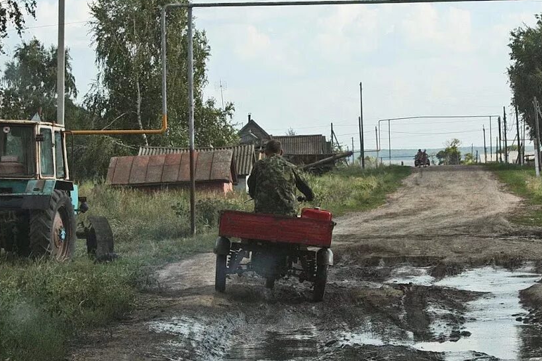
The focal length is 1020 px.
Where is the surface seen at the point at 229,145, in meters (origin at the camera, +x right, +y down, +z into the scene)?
(-2.31, -1.92, 56.19)

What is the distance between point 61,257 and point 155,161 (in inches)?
893

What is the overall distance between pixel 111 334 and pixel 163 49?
550 inches

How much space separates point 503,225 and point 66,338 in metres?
18.6

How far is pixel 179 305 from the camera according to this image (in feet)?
41.4

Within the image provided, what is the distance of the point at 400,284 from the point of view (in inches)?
595

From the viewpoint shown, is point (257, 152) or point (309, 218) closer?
point (309, 218)

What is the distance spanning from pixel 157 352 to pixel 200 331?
1.47 metres

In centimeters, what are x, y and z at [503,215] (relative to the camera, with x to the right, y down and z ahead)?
(698, 106, 3042)

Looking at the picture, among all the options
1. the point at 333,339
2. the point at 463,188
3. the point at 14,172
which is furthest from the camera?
the point at 463,188

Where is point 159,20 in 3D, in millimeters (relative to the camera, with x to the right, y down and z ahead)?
(-5912, -8449, 53698)

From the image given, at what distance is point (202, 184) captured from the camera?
123 ft

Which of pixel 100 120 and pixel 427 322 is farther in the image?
pixel 100 120

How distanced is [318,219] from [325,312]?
1.24 metres

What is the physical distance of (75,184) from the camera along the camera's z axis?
18145 mm

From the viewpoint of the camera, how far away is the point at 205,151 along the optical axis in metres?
39.0

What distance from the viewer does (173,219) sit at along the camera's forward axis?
2723 centimetres

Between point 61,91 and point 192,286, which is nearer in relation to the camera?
point 192,286

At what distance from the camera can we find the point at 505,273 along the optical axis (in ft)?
55.5

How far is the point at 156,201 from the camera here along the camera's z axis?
1281 inches

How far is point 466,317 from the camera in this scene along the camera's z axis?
12115 mm

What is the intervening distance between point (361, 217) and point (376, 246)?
35.8 ft

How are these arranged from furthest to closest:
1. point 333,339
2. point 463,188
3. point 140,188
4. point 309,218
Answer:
1. point 463,188
2. point 140,188
3. point 309,218
4. point 333,339
